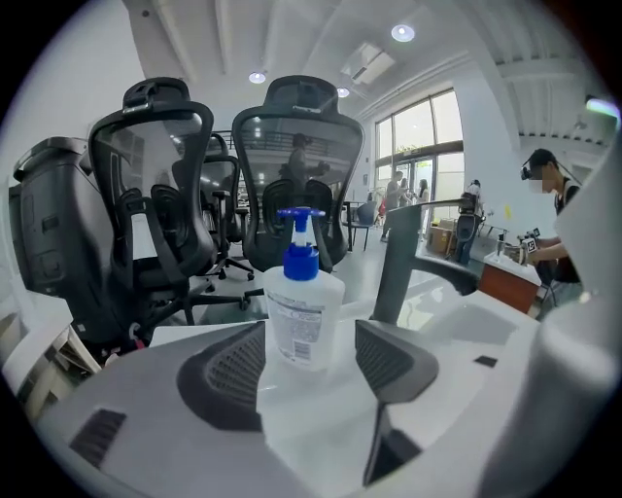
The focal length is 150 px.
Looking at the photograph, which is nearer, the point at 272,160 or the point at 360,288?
the point at 272,160

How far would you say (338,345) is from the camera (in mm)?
172

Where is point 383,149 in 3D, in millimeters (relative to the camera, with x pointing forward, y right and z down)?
(4593, 2714, -3809)

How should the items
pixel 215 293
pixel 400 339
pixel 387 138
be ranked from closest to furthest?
pixel 400 339 → pixel 215 293 → pixel 387 138

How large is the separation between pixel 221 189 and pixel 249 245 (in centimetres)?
61.5

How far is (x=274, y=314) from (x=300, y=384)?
82mm

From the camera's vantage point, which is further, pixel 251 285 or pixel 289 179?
pixel 251 285

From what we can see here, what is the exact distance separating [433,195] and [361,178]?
299.1cm

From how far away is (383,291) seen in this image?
191 millimetres

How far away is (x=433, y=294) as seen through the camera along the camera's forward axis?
282 millimetres

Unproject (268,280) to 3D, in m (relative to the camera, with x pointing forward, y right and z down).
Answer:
(0.120, -0.036, 0.026)

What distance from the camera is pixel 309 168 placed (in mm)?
538

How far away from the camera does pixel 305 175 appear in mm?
551

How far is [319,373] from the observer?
0.432 feet

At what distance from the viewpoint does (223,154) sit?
77.3 centimetres

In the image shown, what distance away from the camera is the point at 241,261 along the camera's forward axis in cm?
149.7

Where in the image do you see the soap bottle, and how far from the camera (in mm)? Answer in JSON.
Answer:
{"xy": [303, 312], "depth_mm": 108}

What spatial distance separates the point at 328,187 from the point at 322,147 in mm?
166
